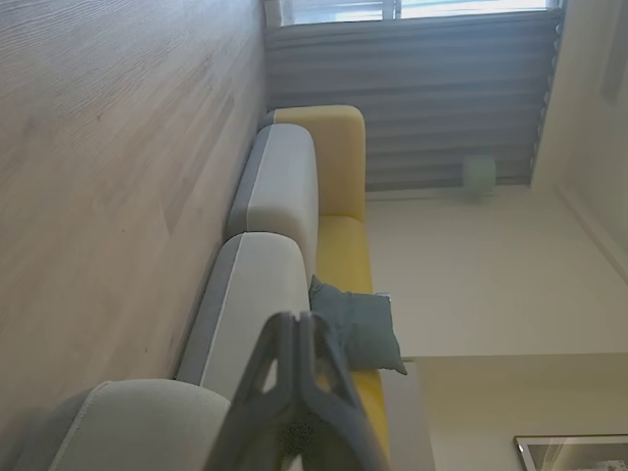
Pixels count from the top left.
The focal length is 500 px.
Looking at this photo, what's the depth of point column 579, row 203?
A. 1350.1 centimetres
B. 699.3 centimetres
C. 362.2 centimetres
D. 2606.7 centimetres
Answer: C. 362.2 centimetres
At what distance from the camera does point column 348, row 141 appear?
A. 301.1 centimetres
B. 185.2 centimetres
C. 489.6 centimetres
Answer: A. 301.1 centimetres
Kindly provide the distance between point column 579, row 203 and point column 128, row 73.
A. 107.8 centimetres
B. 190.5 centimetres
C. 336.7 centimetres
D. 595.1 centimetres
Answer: C. 336.7 centimetres
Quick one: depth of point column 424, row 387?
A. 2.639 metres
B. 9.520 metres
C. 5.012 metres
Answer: A. 2.639 metres
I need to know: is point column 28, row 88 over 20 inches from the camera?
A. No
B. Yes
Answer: B. Yes
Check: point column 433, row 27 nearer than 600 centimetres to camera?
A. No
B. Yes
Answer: B. Yes
